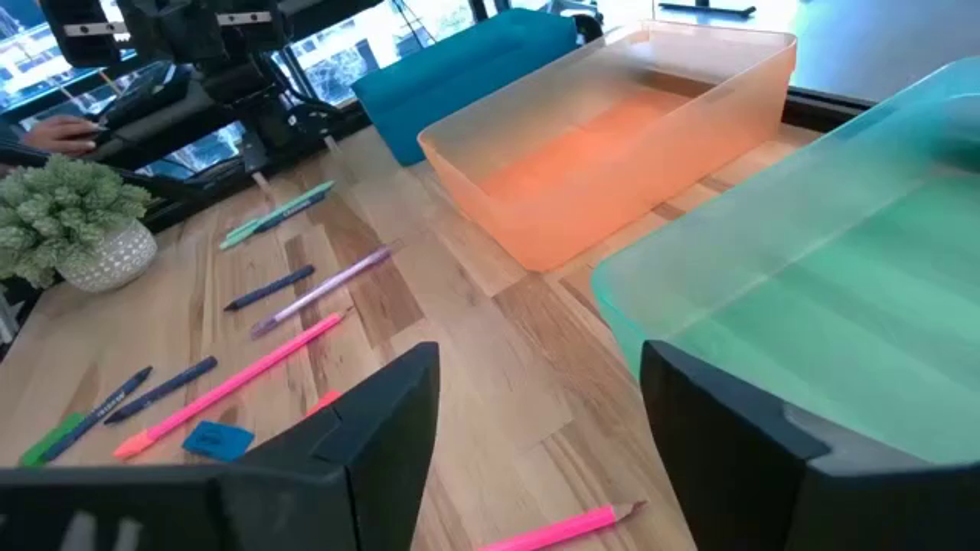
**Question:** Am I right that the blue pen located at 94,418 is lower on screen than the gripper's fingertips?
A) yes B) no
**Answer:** A) yes

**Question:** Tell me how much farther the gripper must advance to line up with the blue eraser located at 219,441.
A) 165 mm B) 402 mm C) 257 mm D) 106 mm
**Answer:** A) 165 mm

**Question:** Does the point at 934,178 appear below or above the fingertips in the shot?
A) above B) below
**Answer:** A) above

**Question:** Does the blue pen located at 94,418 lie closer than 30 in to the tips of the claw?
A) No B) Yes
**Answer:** B) Yes

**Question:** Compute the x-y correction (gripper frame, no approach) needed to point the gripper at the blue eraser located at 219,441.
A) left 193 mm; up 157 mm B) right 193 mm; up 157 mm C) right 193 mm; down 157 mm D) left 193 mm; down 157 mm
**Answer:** D) left 193 mm; down 157 mm

